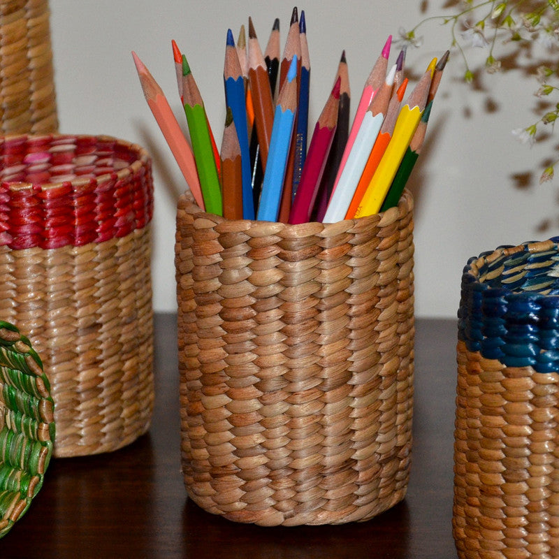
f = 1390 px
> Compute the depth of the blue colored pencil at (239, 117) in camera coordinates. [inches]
I'd say 18.5 inches.
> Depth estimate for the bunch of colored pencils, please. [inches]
Close to 18.1 inches.
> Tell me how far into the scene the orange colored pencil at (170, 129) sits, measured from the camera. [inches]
Approximately 18.5 inches.
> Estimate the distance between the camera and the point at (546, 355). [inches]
Looks like 16.8 inches.
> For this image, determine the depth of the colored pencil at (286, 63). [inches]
19.1 inches, roughly.
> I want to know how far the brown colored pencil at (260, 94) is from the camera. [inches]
19.0 inches, roughly.
